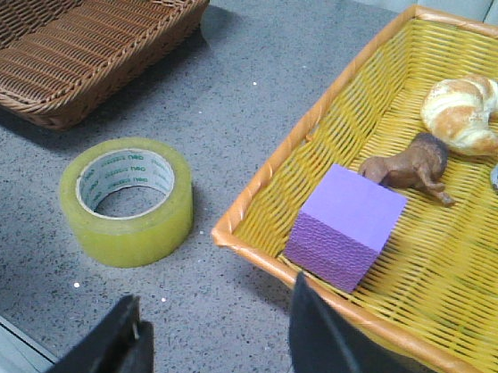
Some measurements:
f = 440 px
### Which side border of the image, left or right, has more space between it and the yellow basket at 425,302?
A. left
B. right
A.

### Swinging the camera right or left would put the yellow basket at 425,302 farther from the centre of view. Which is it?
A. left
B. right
A.

